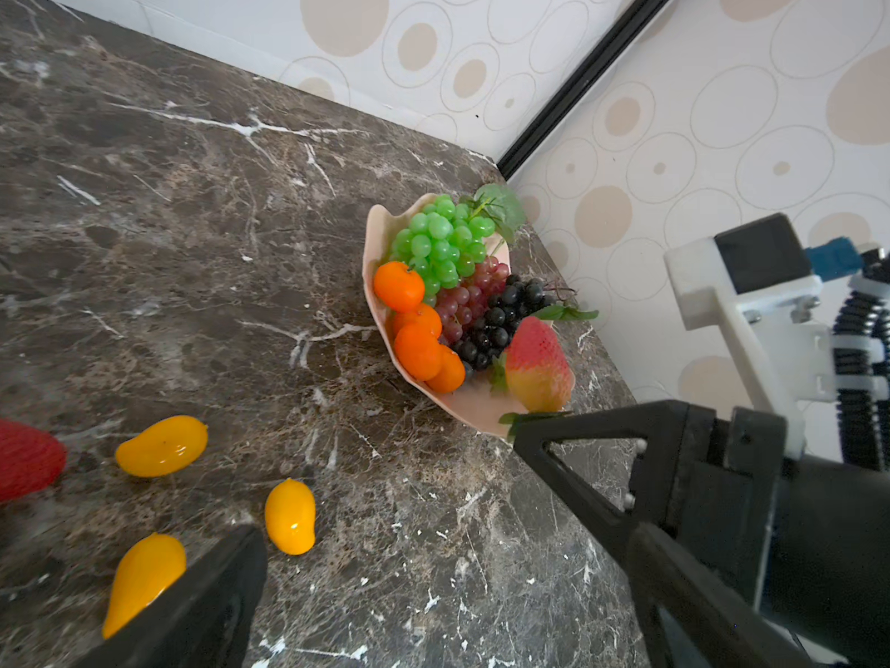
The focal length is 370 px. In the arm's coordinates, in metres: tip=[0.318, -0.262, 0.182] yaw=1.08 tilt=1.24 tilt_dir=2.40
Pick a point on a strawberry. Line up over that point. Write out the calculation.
Strawberry: pixel (541, 381)
Spot straight below the gripper: (252, 614)
Offset right in the image: about 0.080 m
Offset up in the image: about 0.088 m
Image right, in the arm's axes = (cos(yaw), sin(yaw)) = (cos(1.08), sin(1.08)) = (0.471, 0.882)
Image up, in the arm's axes = (-sin(yaw), cos(yaw)) = (-0.882, 0.471)
Move = offset right * image right + offset up * image up = 0.080 * (0.471, 0.882) + 0.088 * (-0.882, 0.471) = (-0.040, 0.112) m
Target = tip + move = (0.318, -0.262) + (-0.040, 0.112) = (0.278, -0.150) m
Length of the move = sqrt((-0.040)^2 + 0.112^2) = 0.119 m
Lined up before moving (within 0.02 m)? 0.119 >= 0.02, so no
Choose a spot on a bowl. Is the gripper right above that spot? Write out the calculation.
Bowl: pixel (478, 407)
Spot straight below the gripper: (252, 614)
Offset right in the image: about 0.149 m
Offset up in the image: about 0.153 m
Image right, in the arm's axes = (cos(yaw), sin(yaw)) = (cos(1.08), sin(1.08)) = (0.471, 0.882)
Image up, in the arm's axes = (-sin(yaw), cos(yaw)) = (-0.882, 0.471)
Move = offset right * image right + offset up * image up = 0.149 * (0.471, 0.882) + 0.153 * (-0.882, 0.471) = (-0.065, 0.203) m
Target = tip + move = (0.318, -0.262) + (-0.065, 0.203) = (0.253, -0.059) m
Length of the move = sqrt((-0.065)^2 + 0.203^2) = 0.213 m
Lined up (within 0.02 m)? 0.213 >= 0.02, so no
